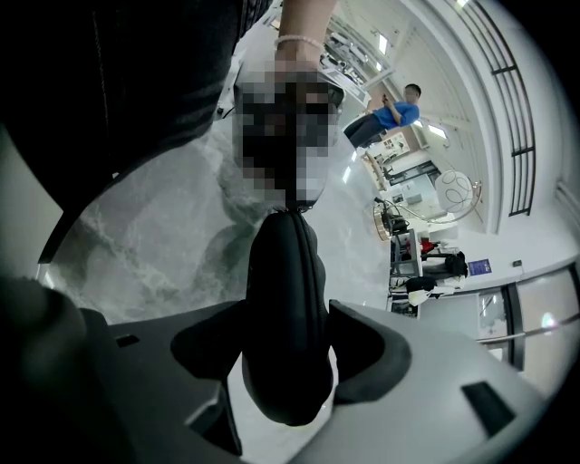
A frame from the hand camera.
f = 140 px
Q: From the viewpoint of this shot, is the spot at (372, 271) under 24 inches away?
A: yes
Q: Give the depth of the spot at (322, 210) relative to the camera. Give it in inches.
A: 10.4
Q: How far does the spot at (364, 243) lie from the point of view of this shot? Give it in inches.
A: 14.3
